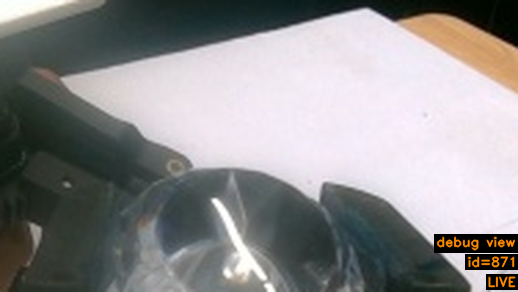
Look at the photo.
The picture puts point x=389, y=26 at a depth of 579 millimeters.
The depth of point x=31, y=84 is 148 millimeters.
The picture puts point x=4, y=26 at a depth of 96 millimeters.
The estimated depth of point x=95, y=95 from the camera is 448 millimeters.
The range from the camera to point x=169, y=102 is 446 millimeters.
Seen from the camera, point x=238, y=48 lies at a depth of 524 millimeters.
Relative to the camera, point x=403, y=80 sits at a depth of 497 millimeters.
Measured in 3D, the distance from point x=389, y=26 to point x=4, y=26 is 515 millimeters.
